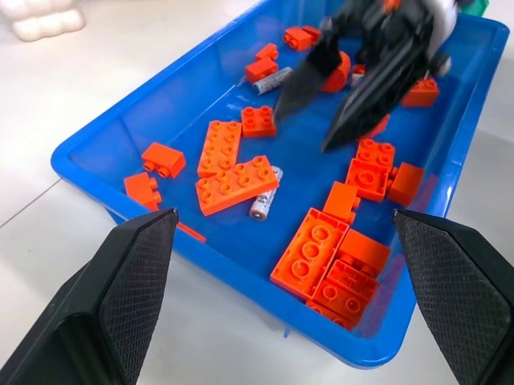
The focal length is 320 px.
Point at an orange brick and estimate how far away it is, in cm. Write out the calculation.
Pixel: (252, 178)
Endpoints: (199, 199), (272, 170)
Size in the image = √((272 - 199)² + (199 - 170)²) = 79 px
Physical size ≈ 5.7 cm
Depth = focal length · physical size / size in the image = 320 · 5.7 / 79 = 23.1 cm
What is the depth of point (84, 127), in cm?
21.4
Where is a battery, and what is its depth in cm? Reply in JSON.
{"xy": [259, 210], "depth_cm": 22.6}
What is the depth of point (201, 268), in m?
0.16
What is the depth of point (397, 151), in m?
0.27
